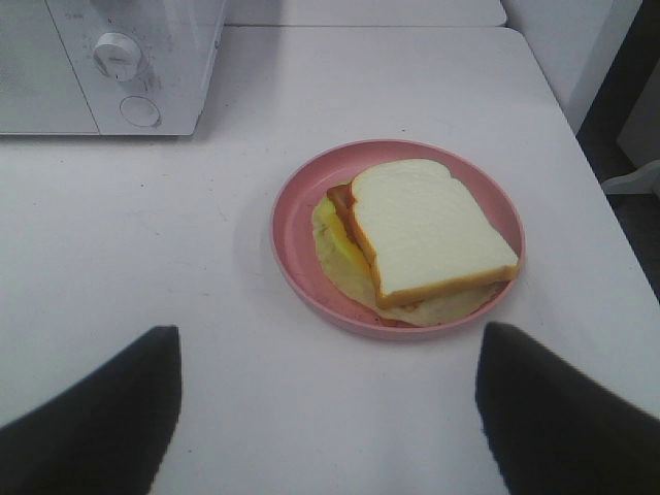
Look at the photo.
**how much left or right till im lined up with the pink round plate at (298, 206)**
Left: 2.1 centimeters

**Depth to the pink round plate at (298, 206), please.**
46.7 centimeters

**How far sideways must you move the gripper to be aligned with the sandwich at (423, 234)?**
Right: 7.7 centimeters

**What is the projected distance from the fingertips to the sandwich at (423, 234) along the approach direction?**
26.4 centimeters

